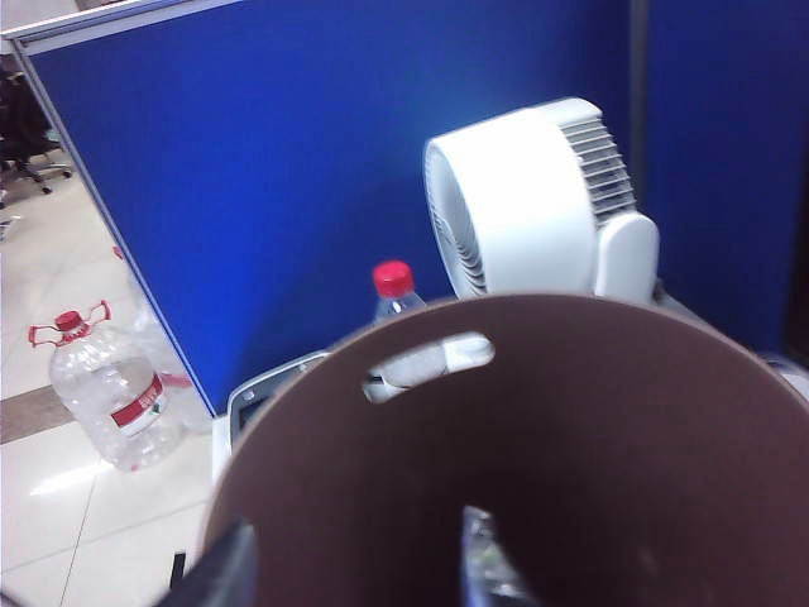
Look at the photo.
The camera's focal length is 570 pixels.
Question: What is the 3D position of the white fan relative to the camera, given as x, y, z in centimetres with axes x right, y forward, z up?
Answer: (9.8, 47.3, 8.0)

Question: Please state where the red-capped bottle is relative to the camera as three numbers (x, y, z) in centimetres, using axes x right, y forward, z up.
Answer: (-1.4, 49.0, 1.2)

